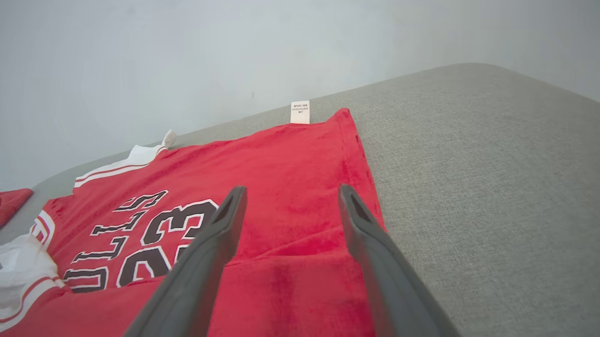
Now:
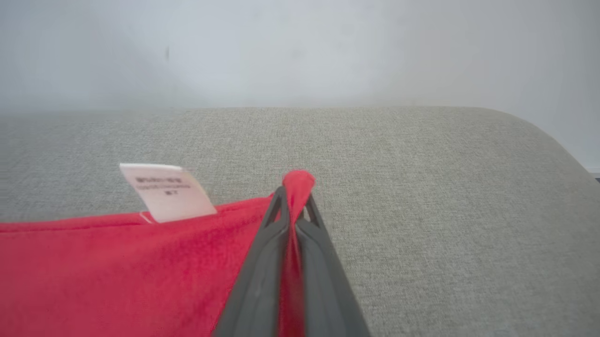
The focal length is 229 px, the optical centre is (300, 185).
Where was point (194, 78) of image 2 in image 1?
[265, 105]
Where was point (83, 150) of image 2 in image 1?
[231, 124]
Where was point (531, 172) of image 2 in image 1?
[448, 82]
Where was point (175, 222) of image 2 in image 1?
[283, 124]
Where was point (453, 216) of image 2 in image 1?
[400, 100]
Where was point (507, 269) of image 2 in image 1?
[423, 106]
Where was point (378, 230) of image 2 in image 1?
[366, 109]
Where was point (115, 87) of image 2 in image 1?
[220, 120]
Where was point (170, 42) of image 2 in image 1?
[252, 87]
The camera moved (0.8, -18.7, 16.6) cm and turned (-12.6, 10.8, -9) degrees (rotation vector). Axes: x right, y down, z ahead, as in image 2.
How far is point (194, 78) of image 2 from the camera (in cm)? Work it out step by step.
Match in image 1: (265, 105)
Lens distortion: small
Corrected for the turn = (265, 105) rotated by (12.6, -10.8, 9) degrees = (232, 28)
Shift in y = 28 − 78 = -50 px
Pixels from centre = 28 − 185 = -157 px
Depth = (focal length × move down − pixels from centre × move ahead) ÷ shift = (229 × (-18.7) − (-157) × 16.6) ÷ (-50) = (-4282.3 − (-2606.2)) ÷ (-50) = -1676.1 ÷ (-50) = 33.5 cm
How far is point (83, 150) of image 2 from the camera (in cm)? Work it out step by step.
Match in image 1: (231, 124)
Lens distortion: too large to triangulate
Estimated depth ≈ 17.9 cm
